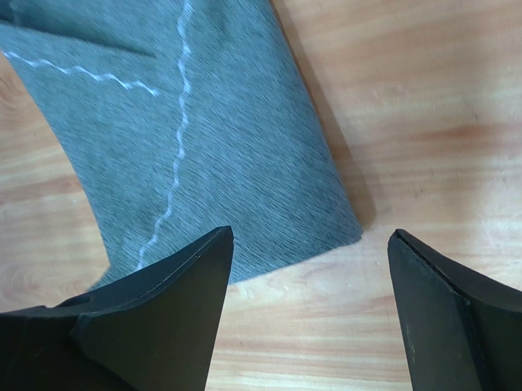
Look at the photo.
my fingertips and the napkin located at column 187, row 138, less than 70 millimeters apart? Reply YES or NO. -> NO
